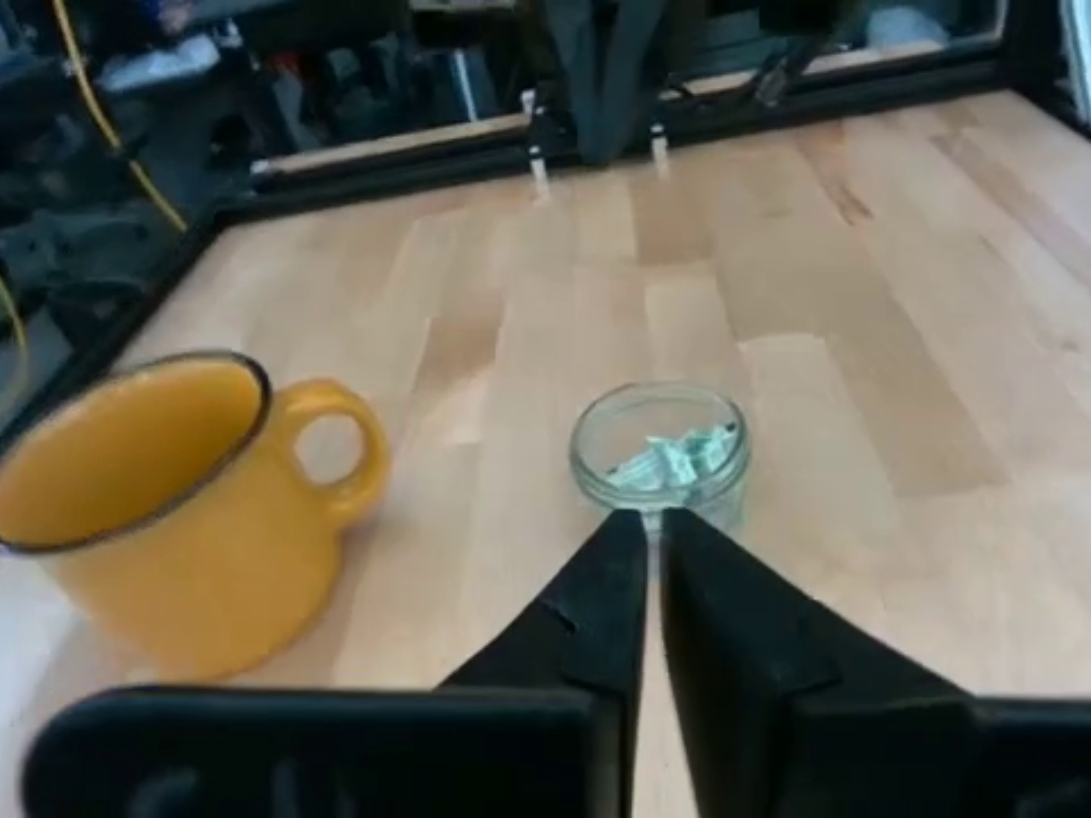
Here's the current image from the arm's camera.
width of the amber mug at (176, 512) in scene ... 13.4 cm
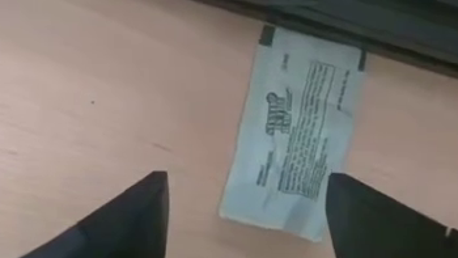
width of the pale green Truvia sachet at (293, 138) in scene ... 3.4 cm
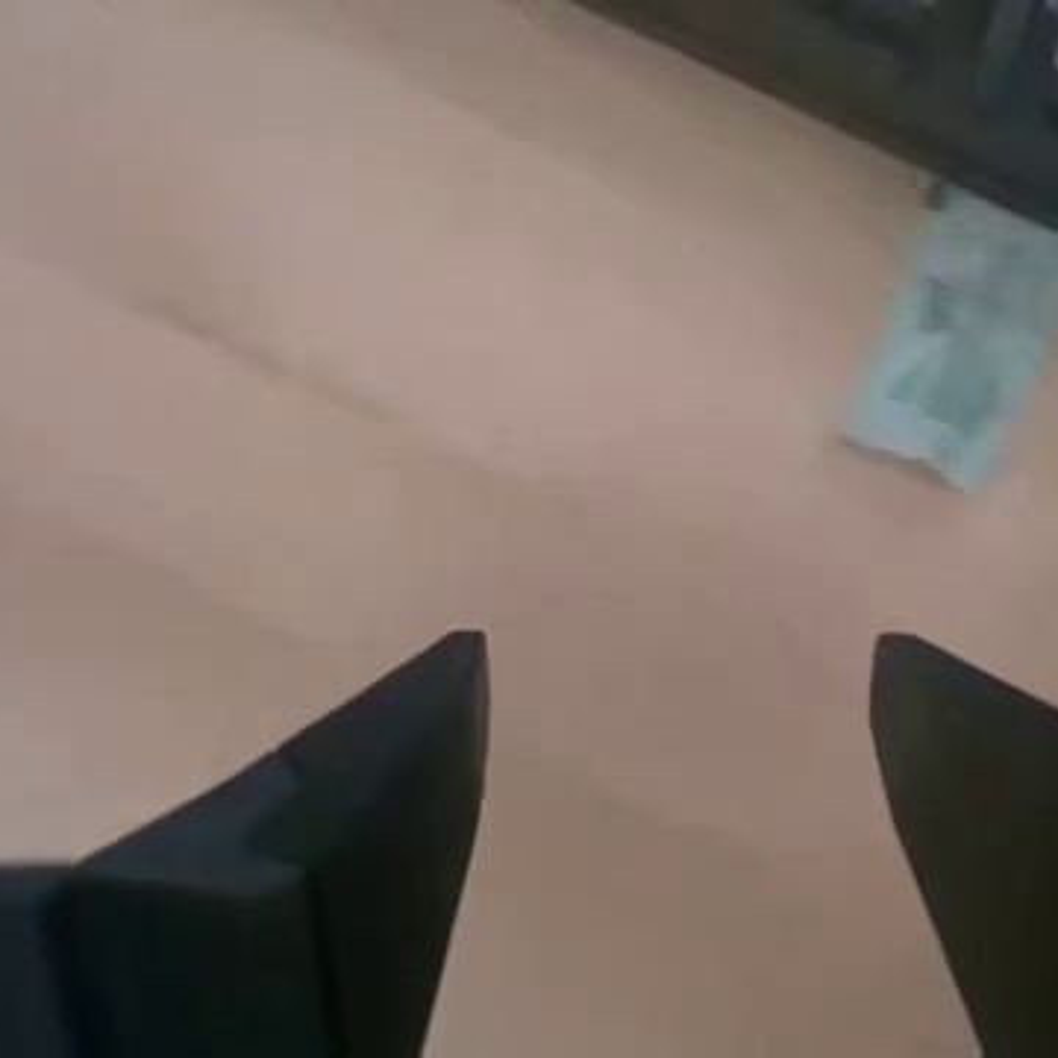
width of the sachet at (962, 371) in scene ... 3.5 cm
